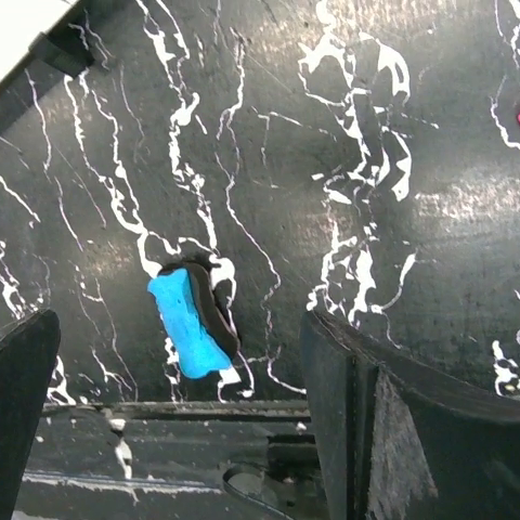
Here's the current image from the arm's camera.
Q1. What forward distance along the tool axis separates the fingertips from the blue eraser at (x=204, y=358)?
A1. 2.5 inches

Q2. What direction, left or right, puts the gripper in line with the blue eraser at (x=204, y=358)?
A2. right

